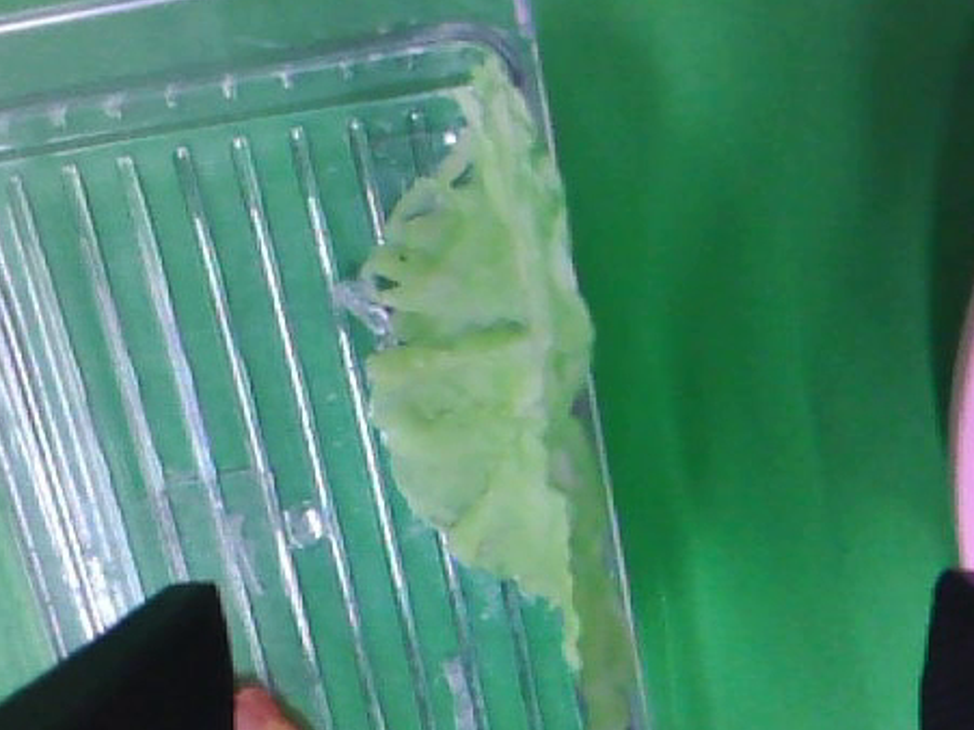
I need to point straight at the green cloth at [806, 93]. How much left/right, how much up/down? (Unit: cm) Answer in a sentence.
To aim the arm at the green cloth at [806, 93], jog it 4.2 cm right and 5.2 cm up.
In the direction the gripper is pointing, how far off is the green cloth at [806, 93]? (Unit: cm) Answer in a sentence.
Along where the gripper points, the separation between its tips and the green cloth at [806, 93] is 8.9 cm.
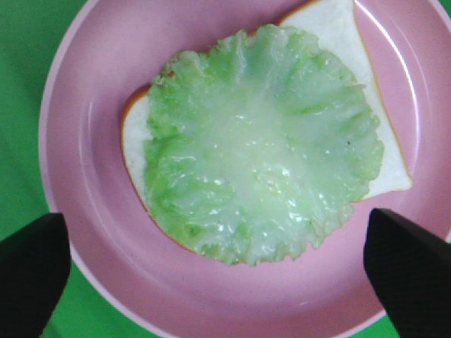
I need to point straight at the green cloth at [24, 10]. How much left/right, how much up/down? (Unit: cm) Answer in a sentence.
To aim the arm at the green cloth at [24, 10], jog it 9.2 cm left and 6.5 cm up.
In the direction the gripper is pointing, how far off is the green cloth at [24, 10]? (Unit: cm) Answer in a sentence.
Along where the gripper points, the separation between its tips and the green cloth at [24, 10] is 9.4 cm.
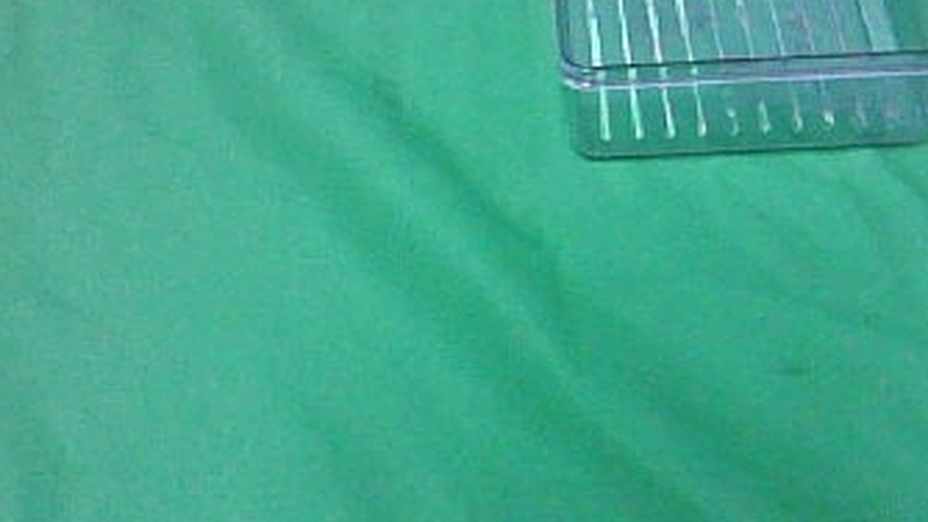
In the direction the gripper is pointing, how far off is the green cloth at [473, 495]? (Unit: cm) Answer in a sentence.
Along where the gripper points, the separation between its tips and the green cloth at [473, 495] is 22.3 cm.
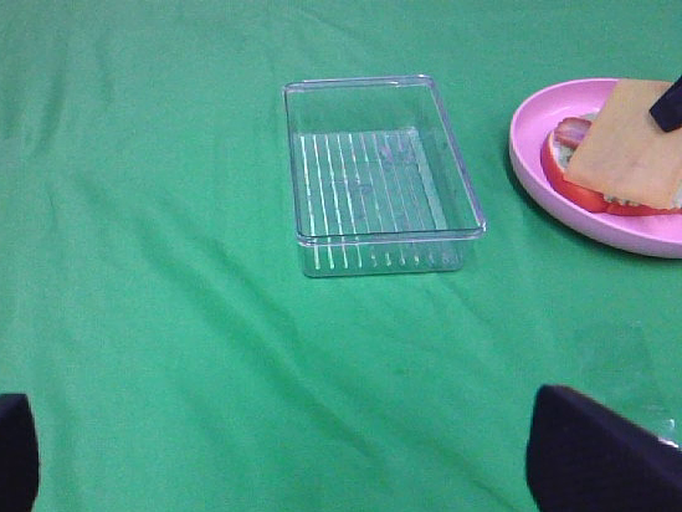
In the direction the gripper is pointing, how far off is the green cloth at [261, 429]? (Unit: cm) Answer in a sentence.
Along where the gripper points, the separation between its tips and the green cloth at [261, 429] is 22.2 cm.
